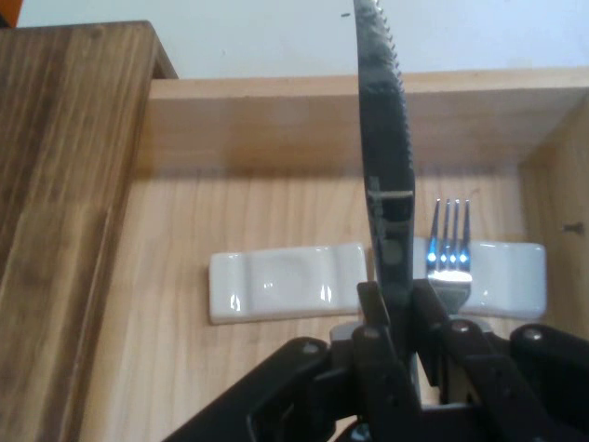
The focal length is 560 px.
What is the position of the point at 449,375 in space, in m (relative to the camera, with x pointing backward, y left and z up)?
(-0.130, -0.036, -0.035)

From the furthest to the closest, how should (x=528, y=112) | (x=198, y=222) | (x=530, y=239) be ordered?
(x=198, y=222)
(x=530, y=239)
(x=528, y=112)

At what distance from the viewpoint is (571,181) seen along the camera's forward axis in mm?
346

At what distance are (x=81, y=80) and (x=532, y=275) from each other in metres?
0.295

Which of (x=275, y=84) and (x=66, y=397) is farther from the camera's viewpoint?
(x=275, y=84)

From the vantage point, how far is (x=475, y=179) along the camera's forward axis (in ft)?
1.299

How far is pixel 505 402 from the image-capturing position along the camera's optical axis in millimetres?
100

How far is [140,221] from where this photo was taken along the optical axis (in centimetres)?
41.1

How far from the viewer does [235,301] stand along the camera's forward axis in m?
0.361

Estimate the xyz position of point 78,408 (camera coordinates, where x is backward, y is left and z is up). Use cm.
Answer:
(-26.0, 9.9, -8.6)

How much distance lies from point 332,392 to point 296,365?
0.47 inches

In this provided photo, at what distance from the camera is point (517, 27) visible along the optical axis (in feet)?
1.563

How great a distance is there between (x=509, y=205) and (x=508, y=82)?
0.093 meters

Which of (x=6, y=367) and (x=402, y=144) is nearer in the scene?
(x=402, y=144)

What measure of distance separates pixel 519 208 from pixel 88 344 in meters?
0.282

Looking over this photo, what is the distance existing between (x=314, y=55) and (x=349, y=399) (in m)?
0.404

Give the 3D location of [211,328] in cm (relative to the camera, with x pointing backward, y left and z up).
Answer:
(-37.1, 5.4, -7.1)

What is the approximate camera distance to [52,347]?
0.266 metres

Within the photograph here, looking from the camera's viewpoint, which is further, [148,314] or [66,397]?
[148,314]

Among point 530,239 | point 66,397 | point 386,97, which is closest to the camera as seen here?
point 386,97

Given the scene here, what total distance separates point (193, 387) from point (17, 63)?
0.227 m

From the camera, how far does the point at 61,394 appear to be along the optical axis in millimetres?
256

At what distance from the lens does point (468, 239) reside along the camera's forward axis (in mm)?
352
